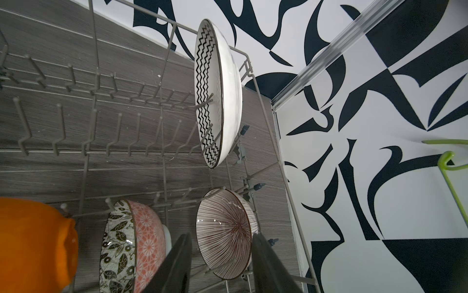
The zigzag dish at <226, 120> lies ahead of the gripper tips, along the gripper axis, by 12cm.
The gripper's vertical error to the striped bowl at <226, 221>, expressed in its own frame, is 12cm down.
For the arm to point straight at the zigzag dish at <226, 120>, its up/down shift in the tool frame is 3cm up.
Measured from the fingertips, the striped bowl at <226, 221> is 17cm away.
